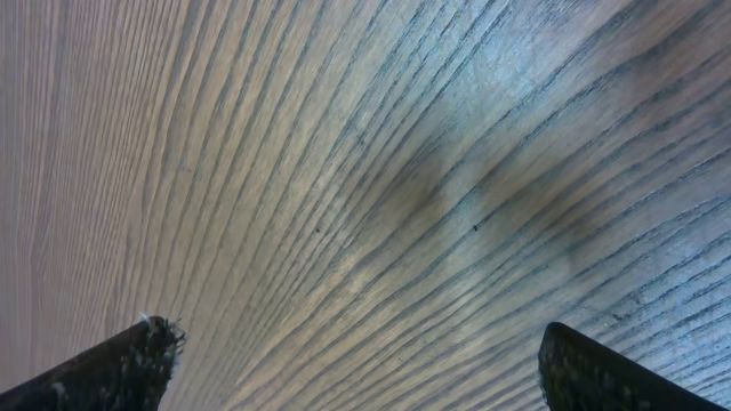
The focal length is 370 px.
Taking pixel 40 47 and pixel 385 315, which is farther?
pixel 40 47

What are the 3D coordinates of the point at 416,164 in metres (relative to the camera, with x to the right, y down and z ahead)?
(0.020, -0.014, 0.135)

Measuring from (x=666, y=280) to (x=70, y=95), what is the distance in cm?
30.7

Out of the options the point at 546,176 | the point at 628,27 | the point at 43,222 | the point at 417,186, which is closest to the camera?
the point at 628,27

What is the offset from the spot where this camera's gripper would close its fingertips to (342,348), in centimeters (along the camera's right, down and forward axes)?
(-1.0, 3.8, 9.0)

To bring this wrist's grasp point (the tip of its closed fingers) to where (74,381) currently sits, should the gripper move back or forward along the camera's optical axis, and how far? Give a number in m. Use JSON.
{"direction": "back", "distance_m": 0.031}

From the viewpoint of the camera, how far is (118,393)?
7.2cm

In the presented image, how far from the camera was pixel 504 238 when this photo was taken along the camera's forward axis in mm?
129

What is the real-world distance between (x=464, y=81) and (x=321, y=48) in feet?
0.180

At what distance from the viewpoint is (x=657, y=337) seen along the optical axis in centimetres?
11.7

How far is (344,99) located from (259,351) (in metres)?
0.157

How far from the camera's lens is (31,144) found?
268mm

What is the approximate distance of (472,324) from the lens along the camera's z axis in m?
0.146

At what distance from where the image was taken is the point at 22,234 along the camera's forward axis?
1.084ft

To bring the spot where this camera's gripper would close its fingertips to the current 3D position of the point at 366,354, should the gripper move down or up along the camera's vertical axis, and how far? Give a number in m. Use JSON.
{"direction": "down", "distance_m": 0.038}

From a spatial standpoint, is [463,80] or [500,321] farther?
[500,321]

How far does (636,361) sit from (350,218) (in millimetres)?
113

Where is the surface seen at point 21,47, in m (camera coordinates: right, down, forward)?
(-0.216, -0.099, 0.233)

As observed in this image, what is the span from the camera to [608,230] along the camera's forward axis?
0.371ft

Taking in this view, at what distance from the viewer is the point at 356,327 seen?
175 millimetres

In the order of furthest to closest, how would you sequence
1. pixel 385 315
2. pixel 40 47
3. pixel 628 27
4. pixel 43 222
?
pixel 43 222 > pixel 40 47 > pixel 385 315 > pixel 628 27

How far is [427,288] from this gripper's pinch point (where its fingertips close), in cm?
6.1

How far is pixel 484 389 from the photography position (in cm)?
15.3

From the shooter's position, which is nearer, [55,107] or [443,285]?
[443,285]

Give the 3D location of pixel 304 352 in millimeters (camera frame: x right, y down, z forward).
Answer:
(-31, 80, 199)

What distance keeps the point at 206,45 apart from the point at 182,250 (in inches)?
4.76
